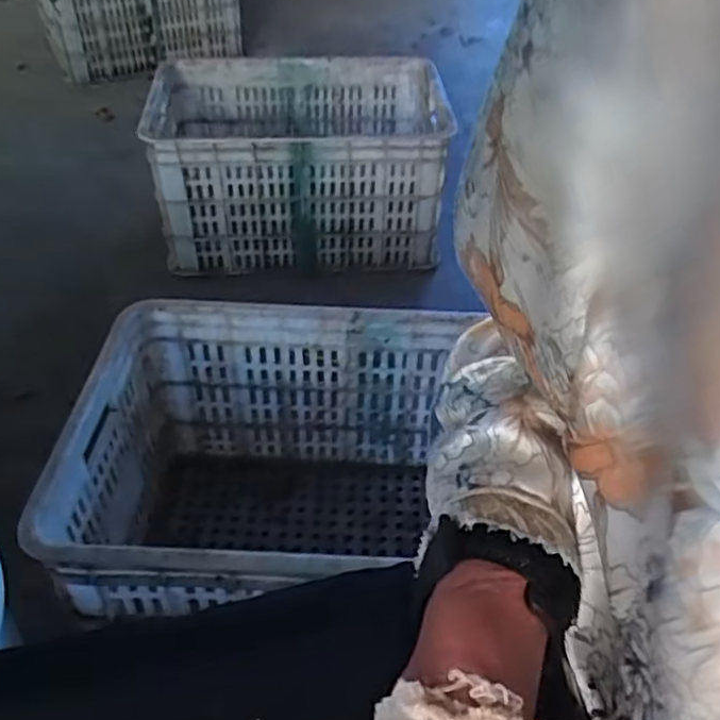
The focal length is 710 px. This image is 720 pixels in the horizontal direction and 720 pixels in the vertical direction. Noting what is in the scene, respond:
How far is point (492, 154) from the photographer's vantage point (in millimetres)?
244

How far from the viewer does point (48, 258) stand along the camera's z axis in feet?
4.47

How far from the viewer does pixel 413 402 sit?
3.022ft

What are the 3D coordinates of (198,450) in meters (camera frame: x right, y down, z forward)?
(-0.229, 0.128, 1.002)

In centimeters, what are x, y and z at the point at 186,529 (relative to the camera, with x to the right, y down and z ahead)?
(-22.4, 21.9, 91.2)

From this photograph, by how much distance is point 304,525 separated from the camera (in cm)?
93.0

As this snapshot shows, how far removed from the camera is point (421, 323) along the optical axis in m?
0.84

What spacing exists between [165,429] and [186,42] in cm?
159.4

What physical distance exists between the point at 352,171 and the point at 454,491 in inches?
40.61

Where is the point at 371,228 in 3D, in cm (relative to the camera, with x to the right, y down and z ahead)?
(2.2, -24.4, 132.1)

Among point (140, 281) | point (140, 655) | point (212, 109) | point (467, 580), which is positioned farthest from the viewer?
point (212, 109)

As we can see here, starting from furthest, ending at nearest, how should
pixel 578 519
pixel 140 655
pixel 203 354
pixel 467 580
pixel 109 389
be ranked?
1. pixel 203 354
2. pixel 109 389
3. pixel 140 655
4. pixel 578 519
5. pixel 467 580

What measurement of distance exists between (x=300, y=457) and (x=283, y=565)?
0.43 metres

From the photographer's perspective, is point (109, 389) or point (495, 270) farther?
point (109, 389)

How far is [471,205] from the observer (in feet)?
0.89

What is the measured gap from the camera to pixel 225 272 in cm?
137.3

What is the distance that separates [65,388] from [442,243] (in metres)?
0.72

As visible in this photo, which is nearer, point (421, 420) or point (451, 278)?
point (421, 420)

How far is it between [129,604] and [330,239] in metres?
0.83

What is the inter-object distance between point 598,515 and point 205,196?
1.15m

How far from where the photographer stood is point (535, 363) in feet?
0.89

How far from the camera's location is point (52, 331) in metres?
1.38

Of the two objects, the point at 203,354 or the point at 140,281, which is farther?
the point at 140,281
